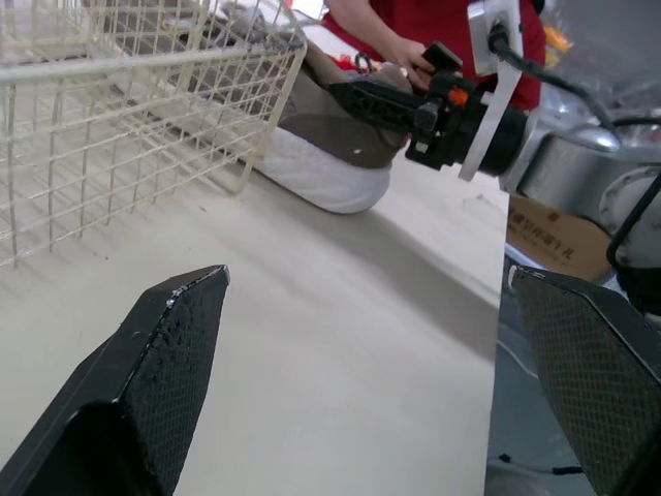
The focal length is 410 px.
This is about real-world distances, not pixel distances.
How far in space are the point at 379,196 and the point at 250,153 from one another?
105mm

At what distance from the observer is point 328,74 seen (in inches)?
10.39

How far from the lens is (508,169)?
26.7 centimetres

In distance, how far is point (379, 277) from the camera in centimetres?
27.1

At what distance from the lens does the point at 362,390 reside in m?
0.200

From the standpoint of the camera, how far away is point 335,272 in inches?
10.00

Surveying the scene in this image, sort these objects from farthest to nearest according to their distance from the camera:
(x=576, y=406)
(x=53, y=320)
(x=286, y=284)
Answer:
(x=286, y=284)
(x=53, y=320)
(x=576, y=406)

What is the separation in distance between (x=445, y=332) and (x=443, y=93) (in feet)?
0.497

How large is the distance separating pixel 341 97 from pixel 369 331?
145 millimetres

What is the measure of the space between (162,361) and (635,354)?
0.243ft

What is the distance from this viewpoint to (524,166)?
10.33 inches

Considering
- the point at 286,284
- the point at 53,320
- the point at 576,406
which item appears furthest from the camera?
the point at 286,284

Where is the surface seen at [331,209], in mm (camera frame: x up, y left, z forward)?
(25, 4, 293)

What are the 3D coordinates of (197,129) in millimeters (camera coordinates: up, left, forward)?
(73, 88, 256)

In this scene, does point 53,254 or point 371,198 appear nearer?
point 53,254

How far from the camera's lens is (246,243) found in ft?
0.776

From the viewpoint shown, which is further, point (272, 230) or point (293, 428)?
point (272, 230)

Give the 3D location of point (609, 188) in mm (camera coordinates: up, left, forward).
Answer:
(34, -171, 251)

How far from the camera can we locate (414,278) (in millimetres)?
288

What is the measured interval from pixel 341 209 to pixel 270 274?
90 mm

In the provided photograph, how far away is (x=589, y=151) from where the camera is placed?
0.242m

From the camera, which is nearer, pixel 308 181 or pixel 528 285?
pixel 528 285

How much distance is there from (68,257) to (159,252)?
40mm
